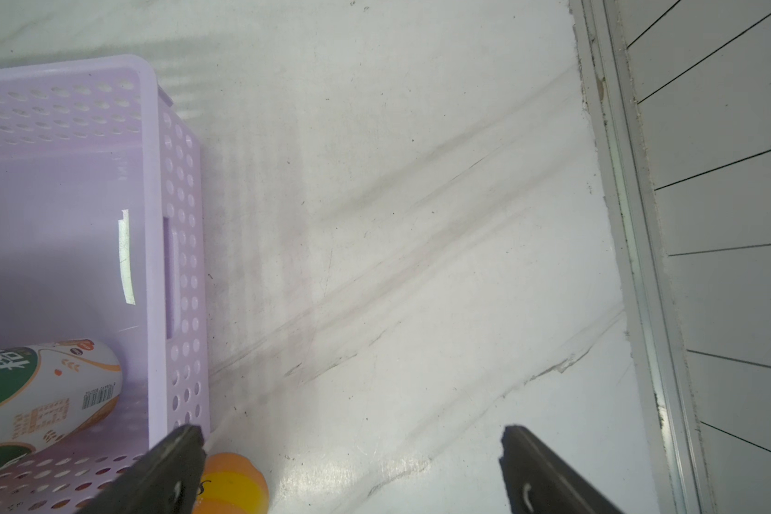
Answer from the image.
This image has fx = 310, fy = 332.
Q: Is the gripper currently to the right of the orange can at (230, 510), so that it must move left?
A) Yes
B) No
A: A
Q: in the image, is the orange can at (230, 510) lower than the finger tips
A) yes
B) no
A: A
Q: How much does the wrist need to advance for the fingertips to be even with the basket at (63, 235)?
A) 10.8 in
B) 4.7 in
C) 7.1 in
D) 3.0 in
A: C
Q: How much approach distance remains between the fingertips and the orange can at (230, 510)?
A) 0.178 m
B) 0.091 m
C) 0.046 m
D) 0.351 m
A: C
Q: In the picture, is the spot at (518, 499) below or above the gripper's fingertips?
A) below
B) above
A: A
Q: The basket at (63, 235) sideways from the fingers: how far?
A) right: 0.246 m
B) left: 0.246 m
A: B
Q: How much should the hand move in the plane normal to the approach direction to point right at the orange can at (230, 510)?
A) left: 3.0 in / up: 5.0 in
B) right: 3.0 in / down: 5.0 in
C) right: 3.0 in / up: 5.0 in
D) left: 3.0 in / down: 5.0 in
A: D
